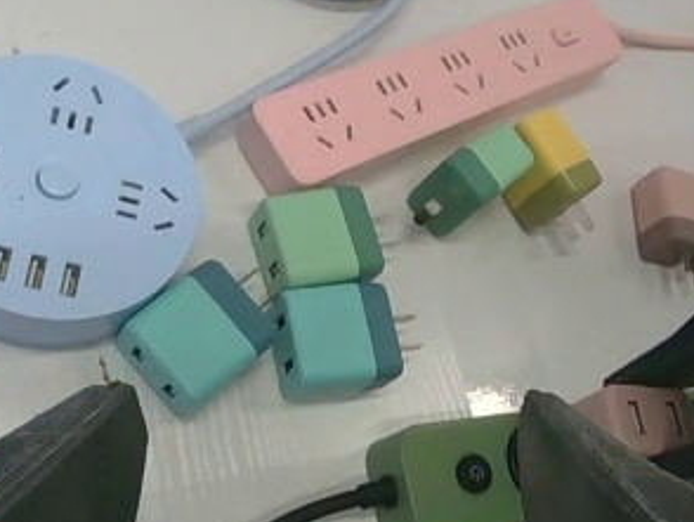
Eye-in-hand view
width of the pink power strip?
Around 0.043 m.
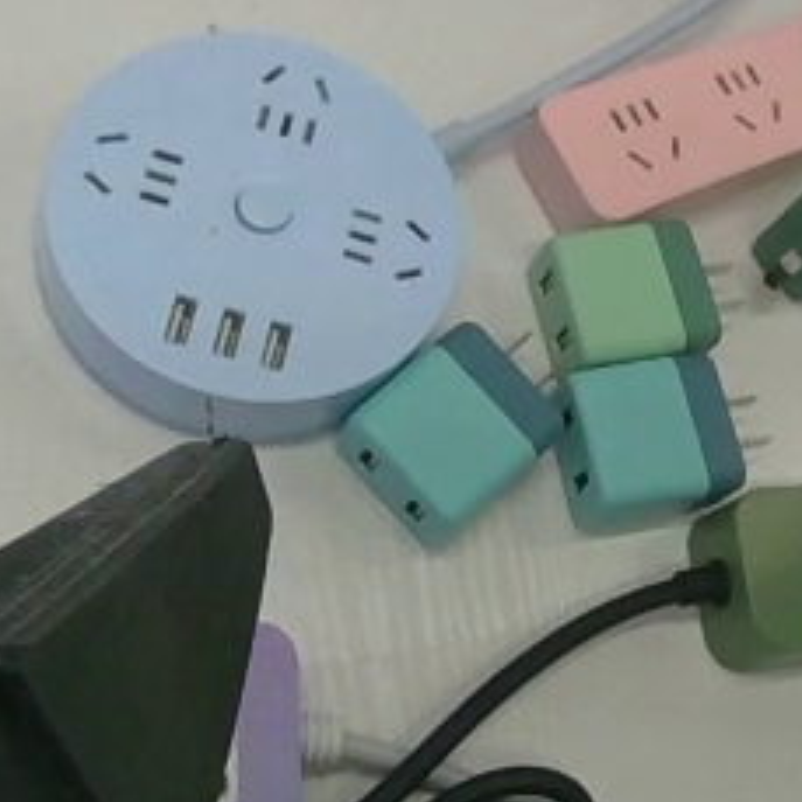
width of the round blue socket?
Around 0.110 m.
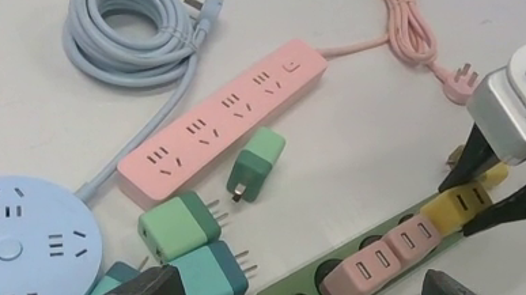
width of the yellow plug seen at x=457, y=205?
Around 0.027 m.
